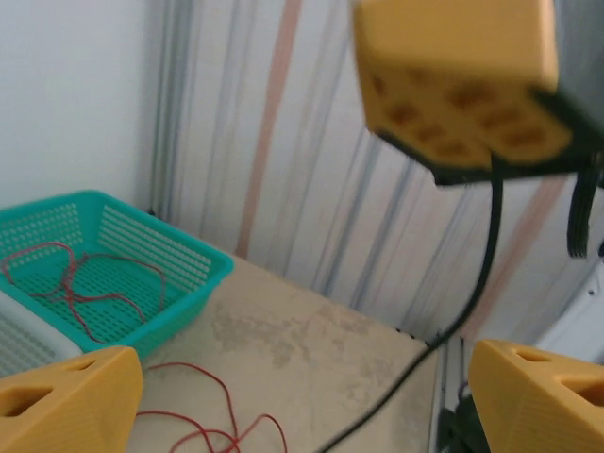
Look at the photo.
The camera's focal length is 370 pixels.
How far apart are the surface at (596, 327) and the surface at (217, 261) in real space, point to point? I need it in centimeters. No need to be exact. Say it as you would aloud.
Fifty centimetres
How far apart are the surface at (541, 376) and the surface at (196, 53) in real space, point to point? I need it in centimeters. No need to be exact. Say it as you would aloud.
Eighty-four centimetres
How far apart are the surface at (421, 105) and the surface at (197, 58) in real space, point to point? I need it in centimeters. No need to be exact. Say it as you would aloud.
Seventy-nine centimetres
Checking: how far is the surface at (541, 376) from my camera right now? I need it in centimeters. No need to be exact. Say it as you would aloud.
Seven centimetres
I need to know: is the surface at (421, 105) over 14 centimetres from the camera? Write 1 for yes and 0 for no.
0
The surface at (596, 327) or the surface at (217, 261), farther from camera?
The surface at (217, 261)
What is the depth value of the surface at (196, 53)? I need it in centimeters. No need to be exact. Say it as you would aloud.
Seventy-seven centimetres
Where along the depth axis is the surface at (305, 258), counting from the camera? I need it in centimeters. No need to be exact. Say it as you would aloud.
Eighty-three centimetres
